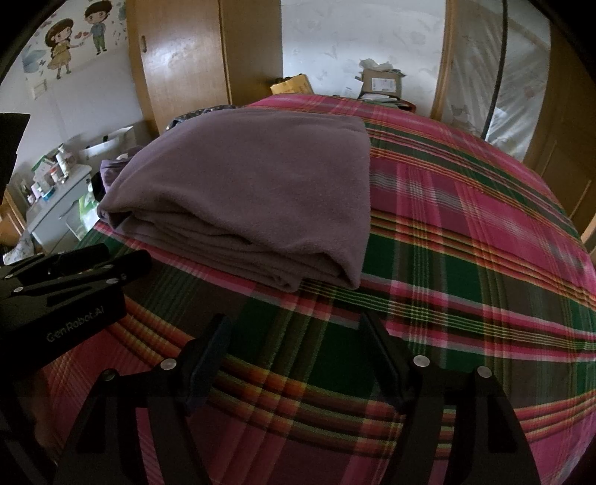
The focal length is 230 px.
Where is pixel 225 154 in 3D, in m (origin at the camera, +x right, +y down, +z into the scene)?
(-0.053, -0.076, 0.154)

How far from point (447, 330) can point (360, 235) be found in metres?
0.083

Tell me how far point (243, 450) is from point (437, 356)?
0.382ft

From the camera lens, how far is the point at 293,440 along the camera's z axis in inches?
3.31

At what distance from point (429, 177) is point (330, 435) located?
0.855 ft

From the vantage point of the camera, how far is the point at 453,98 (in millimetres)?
980

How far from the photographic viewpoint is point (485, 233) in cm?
16.7

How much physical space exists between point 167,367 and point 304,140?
0.176 metres

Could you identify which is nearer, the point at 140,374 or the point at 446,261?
the point at 140,374

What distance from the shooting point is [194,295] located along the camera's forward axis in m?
0.135

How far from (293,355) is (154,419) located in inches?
3.10

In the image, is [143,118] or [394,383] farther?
[143,118]

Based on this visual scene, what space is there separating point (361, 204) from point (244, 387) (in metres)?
0.122

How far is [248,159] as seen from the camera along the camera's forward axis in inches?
6.02

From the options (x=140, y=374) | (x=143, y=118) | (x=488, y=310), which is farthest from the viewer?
(x=143, y=118)

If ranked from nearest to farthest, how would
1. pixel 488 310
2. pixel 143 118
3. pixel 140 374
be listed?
pixel 140 374 < pixel 488 310 < pixel 143 118

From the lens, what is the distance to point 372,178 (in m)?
0.213

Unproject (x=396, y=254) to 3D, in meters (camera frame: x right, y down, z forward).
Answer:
(0.071, -0.001, 0.153)

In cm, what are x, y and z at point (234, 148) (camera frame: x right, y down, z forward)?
(-4.8, -8.3, 15.9)

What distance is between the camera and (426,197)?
19.9 cm

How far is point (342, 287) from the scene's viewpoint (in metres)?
0.138

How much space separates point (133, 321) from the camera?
0.399ft

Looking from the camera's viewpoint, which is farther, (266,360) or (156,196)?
(156,196)
